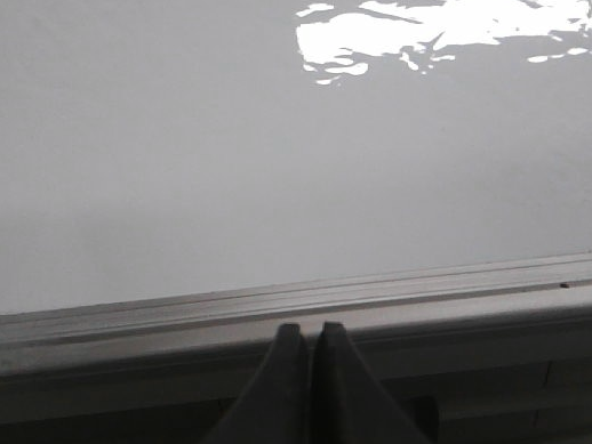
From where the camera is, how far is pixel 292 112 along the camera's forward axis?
244 mm

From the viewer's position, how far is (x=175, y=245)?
0.743 ft

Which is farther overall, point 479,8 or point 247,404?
point 479,8

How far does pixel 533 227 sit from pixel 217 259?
0.133 meters

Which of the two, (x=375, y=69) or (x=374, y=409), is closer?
(x=374, y=409)

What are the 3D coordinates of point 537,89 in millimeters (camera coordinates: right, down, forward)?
(111, -61, 256)

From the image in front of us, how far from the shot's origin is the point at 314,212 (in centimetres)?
23.4

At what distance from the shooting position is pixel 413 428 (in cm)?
7.7

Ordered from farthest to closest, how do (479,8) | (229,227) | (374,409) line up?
(479,8)
(229,227)
(374,409)

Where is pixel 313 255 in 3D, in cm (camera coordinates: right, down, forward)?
(0.7, 1.3, 22.6)

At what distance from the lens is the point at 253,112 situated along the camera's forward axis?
0.793ft

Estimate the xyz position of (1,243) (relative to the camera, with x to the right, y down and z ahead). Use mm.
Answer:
(-116, 8, 228)

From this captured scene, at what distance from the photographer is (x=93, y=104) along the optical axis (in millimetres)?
239

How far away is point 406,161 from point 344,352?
0.157 metres

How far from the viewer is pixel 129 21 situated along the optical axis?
24.4 cm

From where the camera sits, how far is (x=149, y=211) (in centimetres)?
23.2

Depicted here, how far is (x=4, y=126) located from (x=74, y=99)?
3.0 centimetres

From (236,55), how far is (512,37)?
0.421 feet

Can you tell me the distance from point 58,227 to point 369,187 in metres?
0.127

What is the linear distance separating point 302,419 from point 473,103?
0.653 feet

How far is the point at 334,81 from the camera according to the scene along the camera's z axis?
0.246 metres

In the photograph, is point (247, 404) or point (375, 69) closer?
point (247, 404)

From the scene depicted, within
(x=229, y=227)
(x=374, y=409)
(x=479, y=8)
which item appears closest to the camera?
(x=374, y=409)
